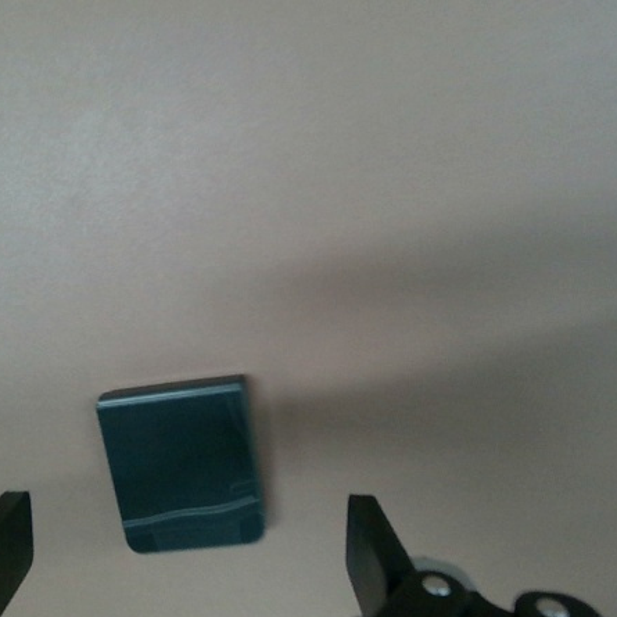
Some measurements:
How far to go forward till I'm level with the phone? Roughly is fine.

Approx. 9 cm.

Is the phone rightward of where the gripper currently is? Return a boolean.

False

